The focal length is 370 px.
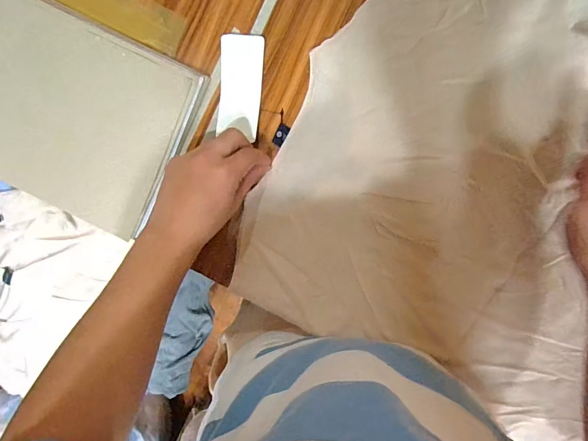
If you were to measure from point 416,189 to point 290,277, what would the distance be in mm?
178

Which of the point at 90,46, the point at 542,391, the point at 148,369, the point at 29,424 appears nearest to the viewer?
the point at 29,424

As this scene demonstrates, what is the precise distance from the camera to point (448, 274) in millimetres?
442

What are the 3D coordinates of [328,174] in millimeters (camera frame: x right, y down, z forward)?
(39, -52, 428)

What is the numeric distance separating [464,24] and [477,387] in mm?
414

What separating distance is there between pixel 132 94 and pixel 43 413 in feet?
1.072

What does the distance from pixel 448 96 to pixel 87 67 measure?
15.90 inches

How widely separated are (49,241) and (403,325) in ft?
2.077

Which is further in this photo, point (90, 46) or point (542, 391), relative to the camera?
point (542, 391)

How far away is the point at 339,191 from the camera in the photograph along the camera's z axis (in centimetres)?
43.0

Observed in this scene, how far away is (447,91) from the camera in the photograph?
0.417 metres

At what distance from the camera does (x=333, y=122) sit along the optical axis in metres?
0.419

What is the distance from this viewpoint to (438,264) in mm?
442

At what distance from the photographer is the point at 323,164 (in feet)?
1.400

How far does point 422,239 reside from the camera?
43.9 centimetres

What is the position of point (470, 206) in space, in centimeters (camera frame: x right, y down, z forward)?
(19.9, -1.6, 43.1)

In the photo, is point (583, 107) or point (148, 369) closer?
point (148, 369)

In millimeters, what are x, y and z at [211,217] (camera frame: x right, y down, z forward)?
(-81, -3, 363)

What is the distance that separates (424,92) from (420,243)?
6.67 inches

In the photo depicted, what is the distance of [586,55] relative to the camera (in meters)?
0.392

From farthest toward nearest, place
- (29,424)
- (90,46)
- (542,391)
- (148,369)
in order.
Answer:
(542,391)
(90,46)
(148,369)
(29,424)

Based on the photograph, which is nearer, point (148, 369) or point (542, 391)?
point (148, 369)

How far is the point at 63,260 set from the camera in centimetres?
69.0
